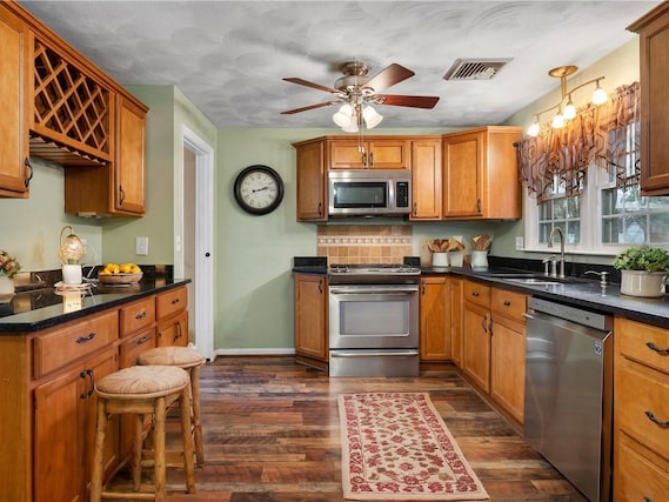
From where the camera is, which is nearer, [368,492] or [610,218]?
[368,492]

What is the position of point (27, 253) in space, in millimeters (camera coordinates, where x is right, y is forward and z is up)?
(-1709, 2323, -13)

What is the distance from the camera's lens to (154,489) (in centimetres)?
177

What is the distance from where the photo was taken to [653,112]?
188cm

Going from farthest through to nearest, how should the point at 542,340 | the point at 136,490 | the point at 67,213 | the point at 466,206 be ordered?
the point at 466,206 > the point at 67,213 > the point at 542,340 > the point at 136,490

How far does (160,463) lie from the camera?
1.66 meters

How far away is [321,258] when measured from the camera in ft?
14.3

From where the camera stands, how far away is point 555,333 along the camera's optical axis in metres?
2.09

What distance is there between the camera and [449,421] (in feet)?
9.00

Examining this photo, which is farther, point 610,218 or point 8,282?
point 610,218

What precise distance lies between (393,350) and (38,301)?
2688 millimetres

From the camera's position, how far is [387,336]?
12.1 feet

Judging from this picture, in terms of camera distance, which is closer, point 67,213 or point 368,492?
point 368,492

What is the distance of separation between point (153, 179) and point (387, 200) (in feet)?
6.71

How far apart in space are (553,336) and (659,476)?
0.70m

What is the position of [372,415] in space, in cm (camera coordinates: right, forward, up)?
(25, 281, -109)

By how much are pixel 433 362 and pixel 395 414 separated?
1101 millimetres

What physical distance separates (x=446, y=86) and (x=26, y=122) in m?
2.67

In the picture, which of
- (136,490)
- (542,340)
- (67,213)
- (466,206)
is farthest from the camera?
(466,206)

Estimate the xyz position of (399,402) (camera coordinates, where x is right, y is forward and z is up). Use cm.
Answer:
(46, 305, -109)

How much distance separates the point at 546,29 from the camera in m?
2.38

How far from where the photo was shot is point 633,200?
2581 mm

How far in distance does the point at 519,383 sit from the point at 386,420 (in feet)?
2.76
